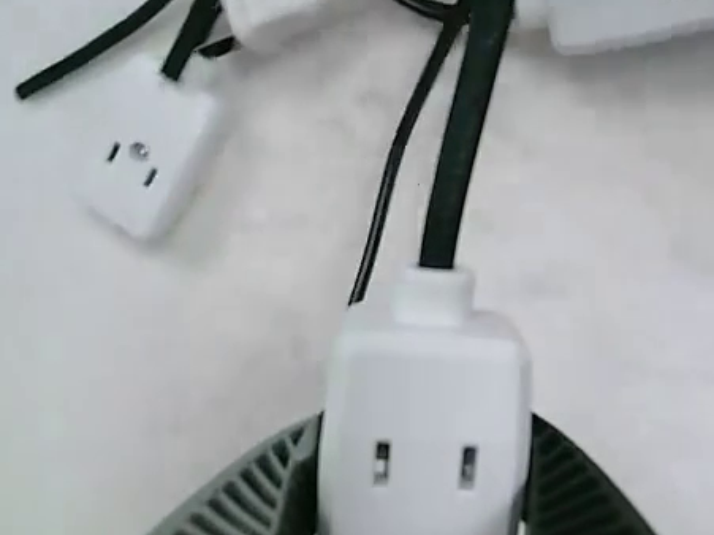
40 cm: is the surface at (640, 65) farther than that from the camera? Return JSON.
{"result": false}
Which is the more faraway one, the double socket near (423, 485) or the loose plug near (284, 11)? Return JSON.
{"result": "loose plug"}
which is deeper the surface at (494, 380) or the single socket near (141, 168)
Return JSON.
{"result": "single socket near (141, 168)"}
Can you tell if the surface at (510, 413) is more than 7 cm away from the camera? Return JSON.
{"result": true}
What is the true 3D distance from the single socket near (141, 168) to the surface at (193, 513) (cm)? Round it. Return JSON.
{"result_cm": 14}
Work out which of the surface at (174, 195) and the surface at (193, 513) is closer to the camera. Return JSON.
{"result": "surface at (193, 513)"}
